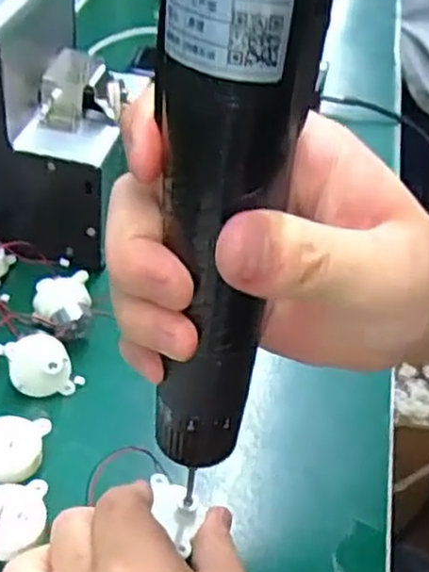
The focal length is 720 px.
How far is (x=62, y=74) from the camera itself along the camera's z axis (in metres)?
0.446

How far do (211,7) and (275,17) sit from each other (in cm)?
1.5

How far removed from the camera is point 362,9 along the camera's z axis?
88.5 cm

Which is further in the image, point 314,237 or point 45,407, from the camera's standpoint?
point 45,407

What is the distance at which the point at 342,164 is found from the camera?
0.222 m

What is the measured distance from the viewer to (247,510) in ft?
1.142

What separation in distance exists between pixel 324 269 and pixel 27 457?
0.633ft

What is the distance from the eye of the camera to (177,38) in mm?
182

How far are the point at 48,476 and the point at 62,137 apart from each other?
20.5 cm

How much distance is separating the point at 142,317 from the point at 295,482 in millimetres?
173

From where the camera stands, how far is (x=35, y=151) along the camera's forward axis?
432 millimetres

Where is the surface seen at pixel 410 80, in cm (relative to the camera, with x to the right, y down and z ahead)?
(32.7, -33.7, 127.3)

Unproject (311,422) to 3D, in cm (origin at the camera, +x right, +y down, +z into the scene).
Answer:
(5.3, 7.6, 39.0)

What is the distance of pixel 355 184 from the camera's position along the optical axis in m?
0.224

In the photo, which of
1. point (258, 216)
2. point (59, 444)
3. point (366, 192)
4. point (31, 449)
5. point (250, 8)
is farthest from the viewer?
point (59, 444)

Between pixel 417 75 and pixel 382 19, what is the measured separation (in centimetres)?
40.0

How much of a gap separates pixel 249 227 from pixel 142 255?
38mm

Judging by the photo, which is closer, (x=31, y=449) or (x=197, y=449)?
(x=197, y=449)

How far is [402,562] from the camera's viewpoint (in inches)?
19.04

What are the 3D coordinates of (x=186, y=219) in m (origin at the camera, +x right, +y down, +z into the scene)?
(-0.009, -0.020, 0.224)

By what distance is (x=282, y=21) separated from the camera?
0.171 m

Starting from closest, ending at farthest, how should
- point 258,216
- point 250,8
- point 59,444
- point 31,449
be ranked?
point 250,8 < point 258,216 < point 31,449 < point 59,444

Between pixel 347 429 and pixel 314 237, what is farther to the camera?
pixel 347 429
